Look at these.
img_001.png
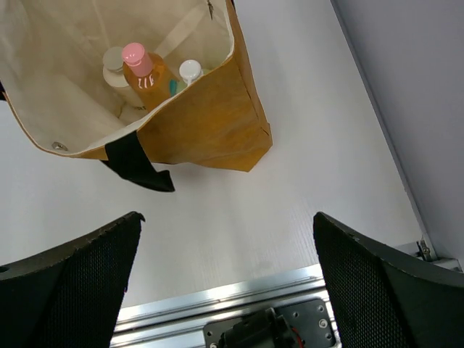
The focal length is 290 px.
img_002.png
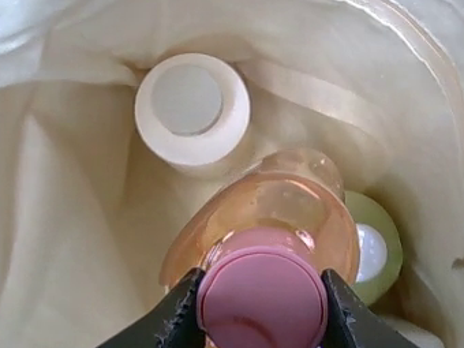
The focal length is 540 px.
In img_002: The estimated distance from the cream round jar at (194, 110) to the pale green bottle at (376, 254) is 12.9cm.
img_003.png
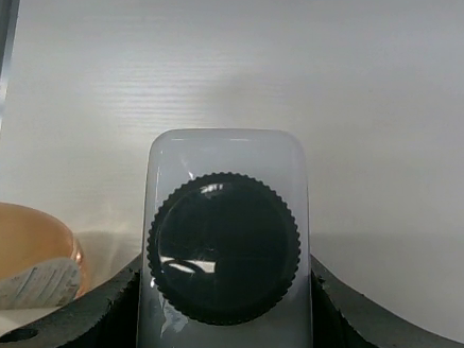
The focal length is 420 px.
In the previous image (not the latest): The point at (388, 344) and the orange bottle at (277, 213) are 7.6cm apart.
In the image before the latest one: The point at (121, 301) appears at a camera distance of 32.7cm.
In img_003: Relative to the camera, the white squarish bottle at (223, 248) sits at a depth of 9.6cm.
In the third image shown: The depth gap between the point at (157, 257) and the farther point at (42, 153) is 20.5cm.
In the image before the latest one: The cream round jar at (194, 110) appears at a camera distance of 31.1cm.
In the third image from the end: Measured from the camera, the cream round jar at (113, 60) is 42.4cm away.
